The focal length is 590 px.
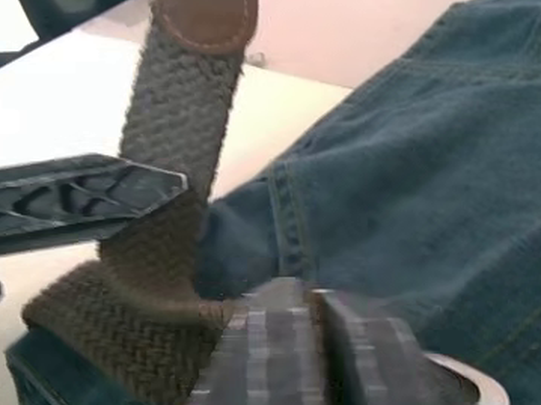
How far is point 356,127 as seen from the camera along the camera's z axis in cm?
29.7

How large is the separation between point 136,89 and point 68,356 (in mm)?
94

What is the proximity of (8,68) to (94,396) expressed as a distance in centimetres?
54.0

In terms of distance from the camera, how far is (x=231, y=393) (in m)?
0.065

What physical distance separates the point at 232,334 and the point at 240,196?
7.97 inches

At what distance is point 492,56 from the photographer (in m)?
0.313

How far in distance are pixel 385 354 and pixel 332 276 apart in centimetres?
14.3

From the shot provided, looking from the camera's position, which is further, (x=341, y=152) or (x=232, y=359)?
(x=341, y=152)

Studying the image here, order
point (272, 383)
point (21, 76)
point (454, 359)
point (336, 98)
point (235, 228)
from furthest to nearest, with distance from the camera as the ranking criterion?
point (21, 76)
point (336, 98)
point (235, 228)
point (454, 359)
point (272, 383)

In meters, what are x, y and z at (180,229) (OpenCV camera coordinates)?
(-0.029, 0.009, 0.190)

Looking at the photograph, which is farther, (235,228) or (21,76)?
(21,76)

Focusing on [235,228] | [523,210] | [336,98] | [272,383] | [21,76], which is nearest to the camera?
[272,383]

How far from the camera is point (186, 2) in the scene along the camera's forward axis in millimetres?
179

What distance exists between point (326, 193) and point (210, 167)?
0.078 meters

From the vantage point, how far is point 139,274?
0.190 m

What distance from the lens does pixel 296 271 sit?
0.733 ft

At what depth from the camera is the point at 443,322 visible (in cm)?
17.8

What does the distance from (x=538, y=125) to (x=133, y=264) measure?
174mm

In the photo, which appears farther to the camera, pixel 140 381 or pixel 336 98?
pixel 336 98

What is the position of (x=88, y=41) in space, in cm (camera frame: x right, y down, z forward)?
(-19.1, -16.8, 62.8)

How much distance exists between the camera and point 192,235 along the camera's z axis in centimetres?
19.2

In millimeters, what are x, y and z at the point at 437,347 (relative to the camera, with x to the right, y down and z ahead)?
(49, 42, 171)

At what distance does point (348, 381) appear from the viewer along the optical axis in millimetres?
69
